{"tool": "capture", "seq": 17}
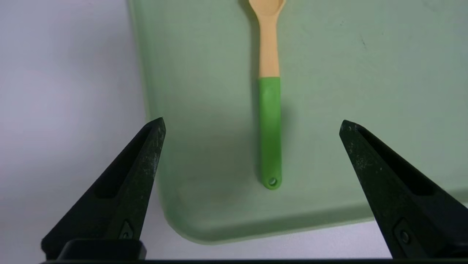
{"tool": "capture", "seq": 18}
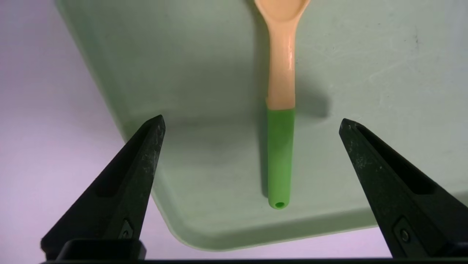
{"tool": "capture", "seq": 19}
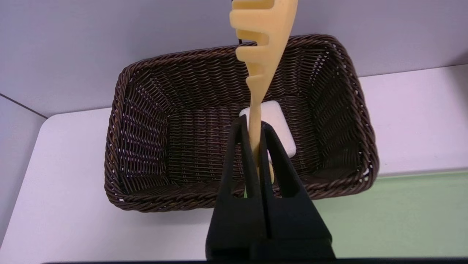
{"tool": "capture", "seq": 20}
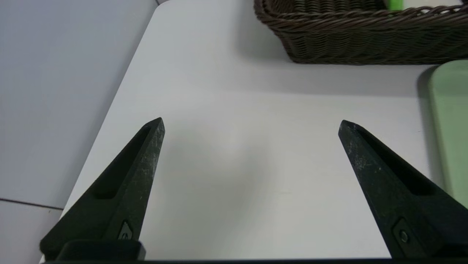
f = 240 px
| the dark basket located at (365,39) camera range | 0.250 metres |
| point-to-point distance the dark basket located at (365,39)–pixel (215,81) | 0.194 metres |
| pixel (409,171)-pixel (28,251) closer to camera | pixel (409,171) |
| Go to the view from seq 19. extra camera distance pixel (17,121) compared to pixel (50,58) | 0.086 metres |
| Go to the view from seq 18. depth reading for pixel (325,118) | 0.136 metres |
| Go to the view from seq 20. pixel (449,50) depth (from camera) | 0.255 metres |
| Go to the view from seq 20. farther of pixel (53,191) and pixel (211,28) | pixel (211,28) |
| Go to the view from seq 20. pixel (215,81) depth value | 0.345 metres |
